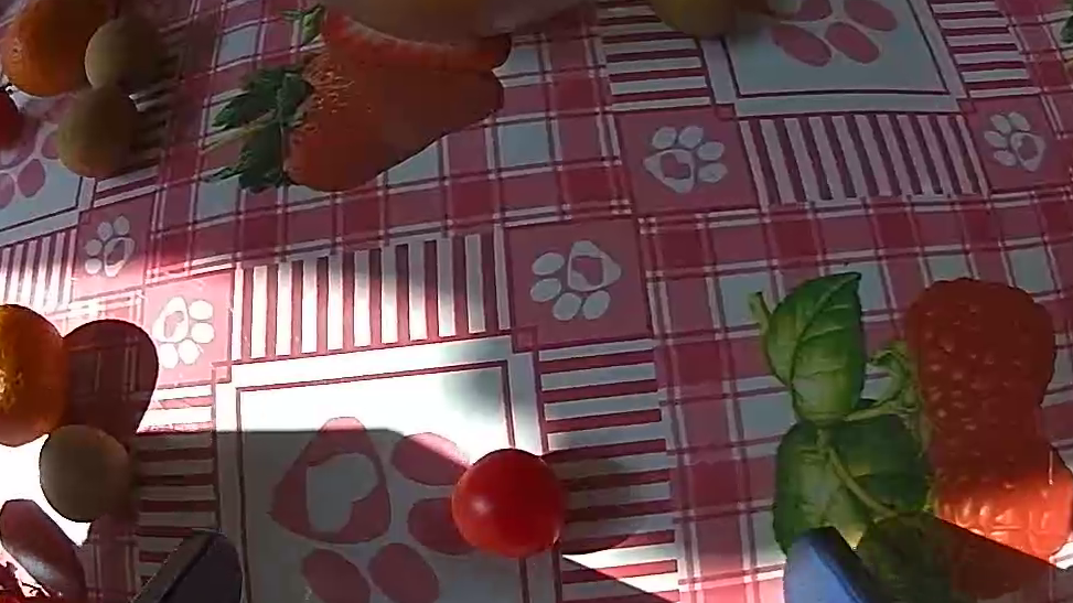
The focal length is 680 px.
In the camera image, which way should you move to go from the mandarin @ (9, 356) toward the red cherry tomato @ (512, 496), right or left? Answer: Right
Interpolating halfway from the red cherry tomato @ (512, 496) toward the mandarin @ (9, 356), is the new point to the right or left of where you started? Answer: Left
